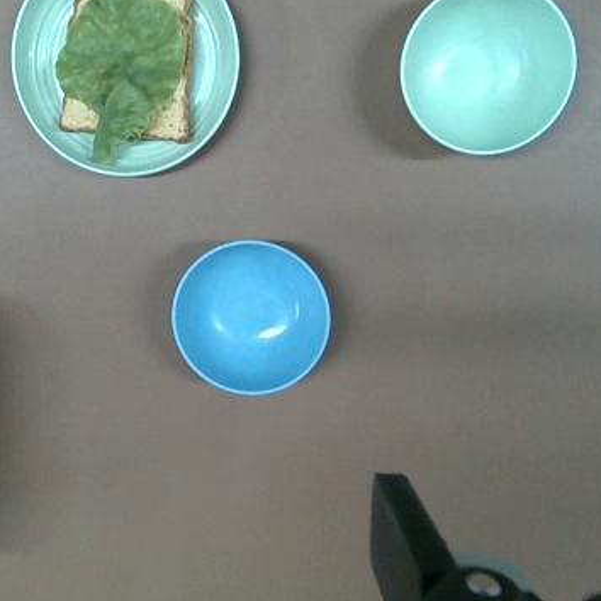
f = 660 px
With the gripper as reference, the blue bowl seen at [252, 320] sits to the right.
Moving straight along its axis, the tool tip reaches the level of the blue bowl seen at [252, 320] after 45 cm.
